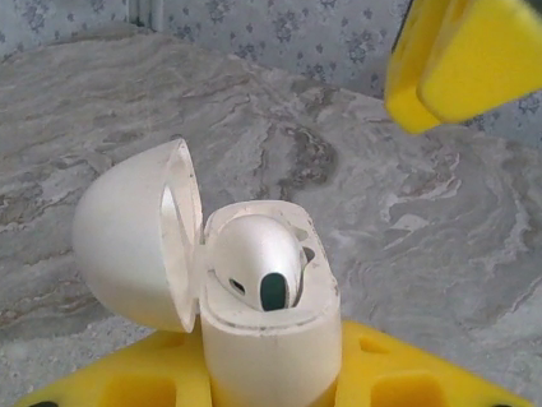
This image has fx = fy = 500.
How far do you reckon point <105, 248> is from point <365, 254>, in cm?
The 3D distance between point <105, 248> and point <365, 254> comes to 34.2cm.
Please compute the straight-line distance between point <393, 138> and point <496, 343>. [cm]
In the real scene, point <393, 138> and point <496, 343> are separated by 26.9cm, point to point.
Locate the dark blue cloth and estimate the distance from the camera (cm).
I can't see the dark blue cloth here.
What's the z-distance of the cream charging case near <272, 350> from the camera, in cm?
The z-distance from the camera to the cream charging case near <272, 350> is 6.5cm.
Please report the distance between the lens and the lid. [cm]
From the lens, the lid is about 6.3cm away.
